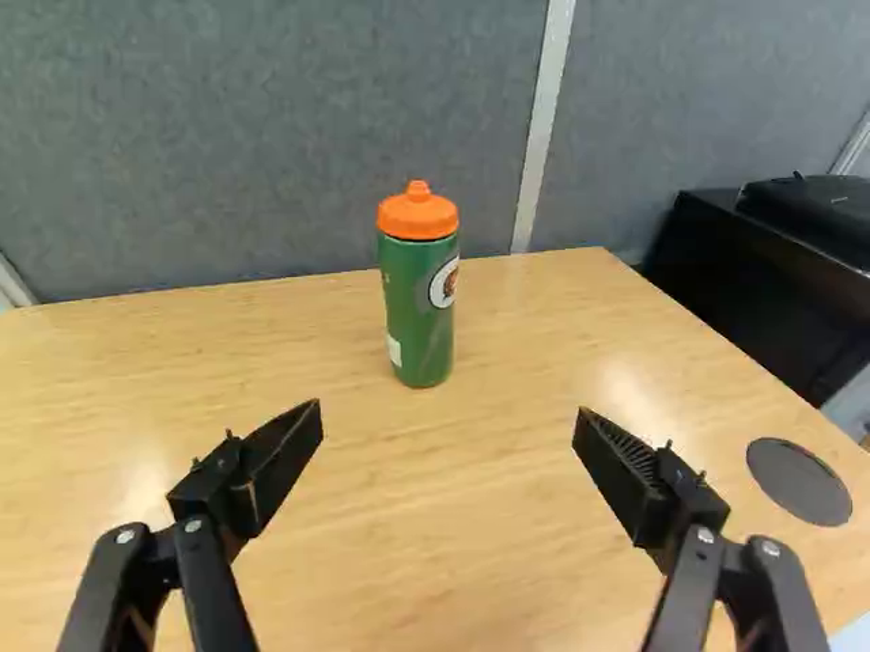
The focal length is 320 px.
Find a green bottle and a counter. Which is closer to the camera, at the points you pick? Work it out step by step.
Green bottle: pixel (408, 317), depth ≈ 30.8 cm
Counter: pixel (544, 544), depth ≈ 25.6 cm
Comparison: 25.6 < 30.8
Closer to the camera: counter
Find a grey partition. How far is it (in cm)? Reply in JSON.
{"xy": [272, 151], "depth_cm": 45.8}
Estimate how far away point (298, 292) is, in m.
0.517
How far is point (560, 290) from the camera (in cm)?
54.7
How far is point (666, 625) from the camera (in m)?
0.080
